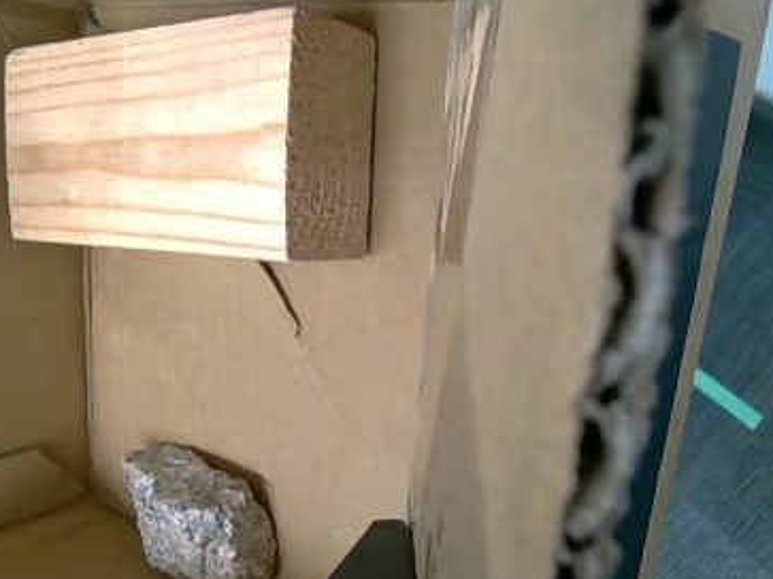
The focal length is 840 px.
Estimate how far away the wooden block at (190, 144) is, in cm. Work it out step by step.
Physical span: about 5.7 cm
Opposite edges: (190, 24), (190, 252)
Span in pixels = 252 - 24 = 228 px
Depth = focal length * physical span / span in pixels = 840 * 5.7 / 228 = 21.0 cm
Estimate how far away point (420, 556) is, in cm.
9.3
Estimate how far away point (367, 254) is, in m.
0.234
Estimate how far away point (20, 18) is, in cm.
26.8
